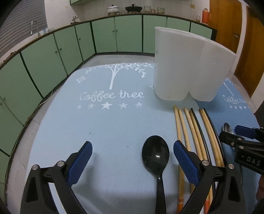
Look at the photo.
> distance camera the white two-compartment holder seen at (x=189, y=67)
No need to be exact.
5 in
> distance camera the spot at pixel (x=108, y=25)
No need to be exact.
54 in
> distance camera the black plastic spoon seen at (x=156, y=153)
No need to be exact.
4 in
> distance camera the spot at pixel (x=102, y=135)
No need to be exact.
6 in
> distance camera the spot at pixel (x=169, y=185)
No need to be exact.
4 in
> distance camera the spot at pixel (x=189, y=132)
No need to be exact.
6 in
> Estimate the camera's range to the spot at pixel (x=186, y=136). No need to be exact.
5 in
